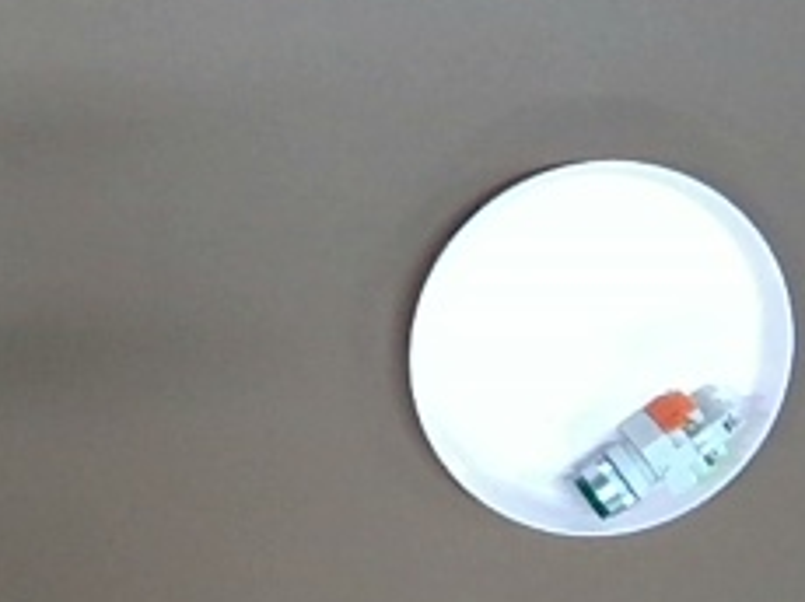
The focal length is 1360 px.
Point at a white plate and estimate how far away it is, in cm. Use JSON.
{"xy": [554, 316], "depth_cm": 65.5}
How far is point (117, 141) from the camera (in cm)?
63.6
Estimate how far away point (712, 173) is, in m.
0.65
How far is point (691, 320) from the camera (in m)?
0.66
